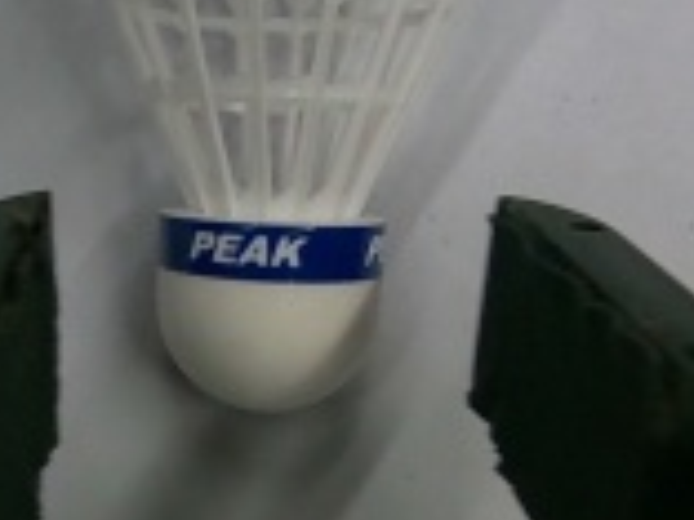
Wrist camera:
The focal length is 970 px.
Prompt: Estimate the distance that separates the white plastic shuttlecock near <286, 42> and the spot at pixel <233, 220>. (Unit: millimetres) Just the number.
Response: 19

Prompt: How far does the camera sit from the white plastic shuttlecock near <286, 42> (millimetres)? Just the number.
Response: 96

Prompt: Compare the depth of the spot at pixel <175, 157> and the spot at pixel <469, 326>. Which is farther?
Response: spot at pixel <469, 326>

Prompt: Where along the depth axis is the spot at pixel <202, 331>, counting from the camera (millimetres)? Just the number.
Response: 104

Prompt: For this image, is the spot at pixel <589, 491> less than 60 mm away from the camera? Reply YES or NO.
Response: NO

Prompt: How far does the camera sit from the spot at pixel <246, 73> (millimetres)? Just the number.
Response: 95

